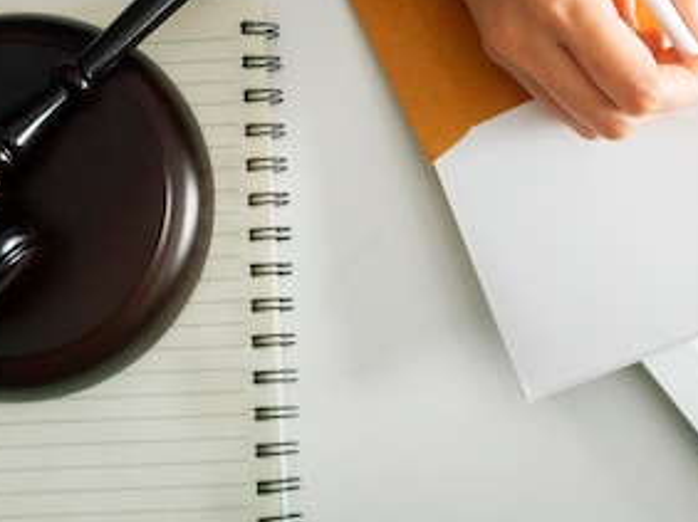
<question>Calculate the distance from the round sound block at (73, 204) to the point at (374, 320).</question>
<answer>My estimate is 9.9 centimeters.</answer>
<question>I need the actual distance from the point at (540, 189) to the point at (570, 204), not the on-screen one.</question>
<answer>Somewhere around 1.0 centimeters.</answer>
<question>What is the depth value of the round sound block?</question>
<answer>I'd estimate 48.9 centimeters.</answer>
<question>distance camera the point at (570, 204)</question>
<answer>50.5 centimeters, roughly.</answer>
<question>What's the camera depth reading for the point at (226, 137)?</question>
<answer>Roughly 52.0 centimeters.</answer>
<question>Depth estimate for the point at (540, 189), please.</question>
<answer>Looks like 50.7 centimeters.</answer>
